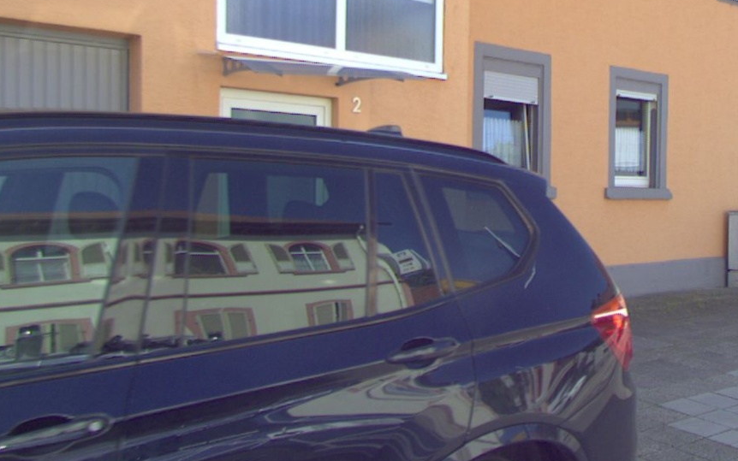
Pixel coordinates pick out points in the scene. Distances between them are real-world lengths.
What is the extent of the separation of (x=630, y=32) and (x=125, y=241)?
32.0 feet

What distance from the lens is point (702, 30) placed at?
1154 cm

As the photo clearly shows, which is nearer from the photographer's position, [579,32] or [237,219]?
[237,219]

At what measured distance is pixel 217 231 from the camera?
86.1 inches

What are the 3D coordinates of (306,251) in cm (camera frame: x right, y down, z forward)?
(-16, 5, 229)

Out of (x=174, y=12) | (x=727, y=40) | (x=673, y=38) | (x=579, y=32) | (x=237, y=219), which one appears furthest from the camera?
(x=727, y=40)

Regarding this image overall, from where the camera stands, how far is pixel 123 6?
5.97 metres

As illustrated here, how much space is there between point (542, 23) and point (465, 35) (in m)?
1.25

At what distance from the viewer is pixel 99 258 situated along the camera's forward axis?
78.4 inches

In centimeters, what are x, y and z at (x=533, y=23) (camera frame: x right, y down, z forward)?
(193, -233, 968)

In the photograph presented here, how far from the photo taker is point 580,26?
10083mm

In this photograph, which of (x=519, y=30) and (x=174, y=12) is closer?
(x=174, y=12)

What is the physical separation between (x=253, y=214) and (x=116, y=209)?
12.9 inches

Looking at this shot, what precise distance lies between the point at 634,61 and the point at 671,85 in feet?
2.91

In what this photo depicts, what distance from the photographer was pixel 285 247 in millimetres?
2276

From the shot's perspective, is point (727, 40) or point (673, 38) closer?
point (673, 38)

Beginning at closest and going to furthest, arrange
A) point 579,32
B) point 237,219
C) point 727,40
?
point 237,219, point 579,32, point 727,40

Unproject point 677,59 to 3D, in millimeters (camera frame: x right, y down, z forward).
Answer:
(4273, -2279, 11245)

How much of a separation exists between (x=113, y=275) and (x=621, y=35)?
31.6ft

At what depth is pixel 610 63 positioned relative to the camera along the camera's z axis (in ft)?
34.4

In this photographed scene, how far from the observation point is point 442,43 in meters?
7.55

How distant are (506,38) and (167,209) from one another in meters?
7.87

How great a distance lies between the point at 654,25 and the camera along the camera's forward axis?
10907 millimetres
